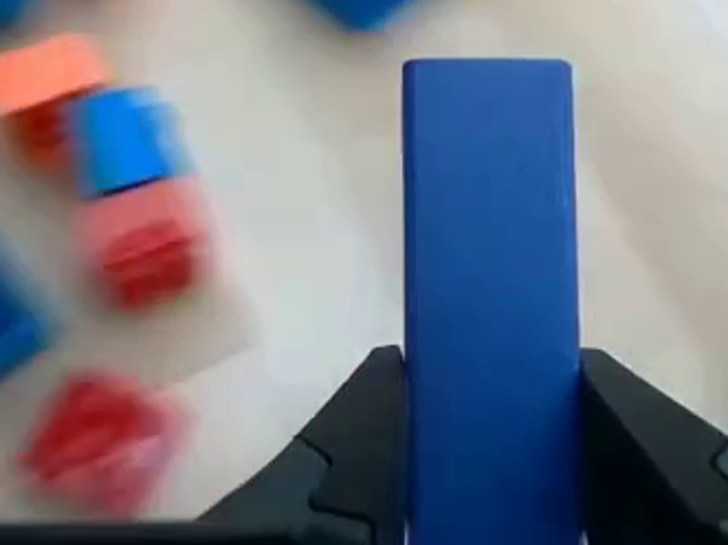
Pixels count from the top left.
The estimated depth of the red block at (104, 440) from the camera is 7 inches.
